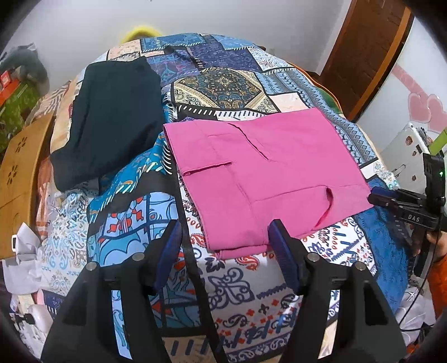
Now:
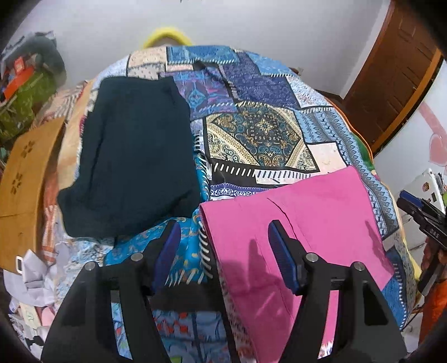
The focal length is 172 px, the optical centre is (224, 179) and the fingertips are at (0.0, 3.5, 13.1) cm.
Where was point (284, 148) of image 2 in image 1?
[243, 95]
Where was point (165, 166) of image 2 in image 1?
[139, 112]
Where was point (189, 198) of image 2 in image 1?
[157, 128]
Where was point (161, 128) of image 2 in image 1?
[136, 91]
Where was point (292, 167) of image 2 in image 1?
[252, 109]
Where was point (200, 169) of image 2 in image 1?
[167, 111]
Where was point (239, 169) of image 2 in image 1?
[200, 110]
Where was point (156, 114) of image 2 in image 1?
[132, 83]
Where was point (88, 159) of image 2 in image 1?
[76, 125]
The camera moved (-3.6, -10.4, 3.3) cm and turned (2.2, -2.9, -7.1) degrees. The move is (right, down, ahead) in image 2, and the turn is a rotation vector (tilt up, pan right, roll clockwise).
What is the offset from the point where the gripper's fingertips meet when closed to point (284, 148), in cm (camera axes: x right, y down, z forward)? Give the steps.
Same point in image 1: (243, 95)
Lens distortion: too large to triangulate
Estimated depth ≈ 32.0 cm
Right of the camera ≈ 11.9 cm
Down from the camera ≈ -6.2 cm
Offset = (right, down, depth) - fingertips = (11.9, -6.2, 32.0) - (0.0, 3.5, 13.1) = (11.9, -9.7, 18.9) cm
If I closed now, would that point be between the fingertips? no
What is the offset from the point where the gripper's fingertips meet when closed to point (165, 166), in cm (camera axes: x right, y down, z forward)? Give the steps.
Same point in image 1: (139, 112)
Lens distortion: too large to triangulate
Estimated depth ≈ 22.9 cm
Right of the camera ≈ -8.1 cm
Down from the camera ≈ -1.8 cm
Offset = (right, down, depth) - fingertips = (-8.1, -1.8, 22.9) - (0.0, 3.5, 13.1) = (-8.1, -5.3, 9.8) cm
If I closed now, would that point be between the fingertips? no
